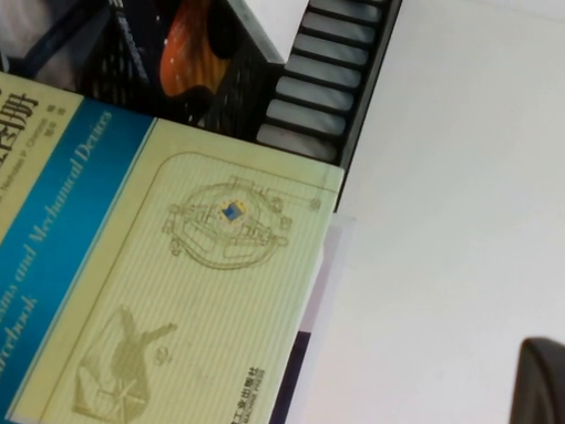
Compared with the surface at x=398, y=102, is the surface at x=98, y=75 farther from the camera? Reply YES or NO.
NO
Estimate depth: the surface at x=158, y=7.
401 mm
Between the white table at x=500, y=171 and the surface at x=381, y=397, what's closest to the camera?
the surface at x=381, y=397
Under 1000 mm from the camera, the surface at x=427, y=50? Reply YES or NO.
YES
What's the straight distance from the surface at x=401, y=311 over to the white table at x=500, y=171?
137 mm
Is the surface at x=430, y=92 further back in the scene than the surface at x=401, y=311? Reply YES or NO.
YES
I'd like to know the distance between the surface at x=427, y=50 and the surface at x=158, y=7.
240 mm
